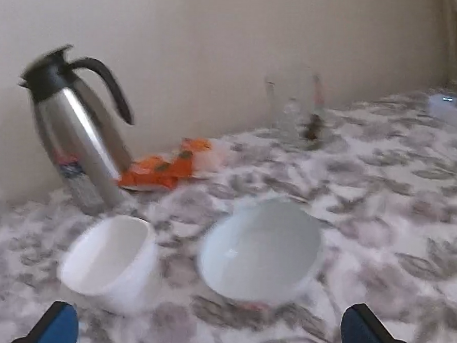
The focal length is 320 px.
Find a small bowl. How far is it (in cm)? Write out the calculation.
Position in the image: (259, 256)
Edge pixels: (248, 301), (273, 199)
Apparent span = √((273 − 248)² + (301 − 199)²) = 105 px
Physical span ≈ 10.5 cm
Depth = focal length × physical span / apparent span = 320 × 10.5 / 105 = 32.0 cm
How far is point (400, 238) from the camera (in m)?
0.287
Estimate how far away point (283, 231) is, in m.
0.310
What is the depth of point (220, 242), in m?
0.315
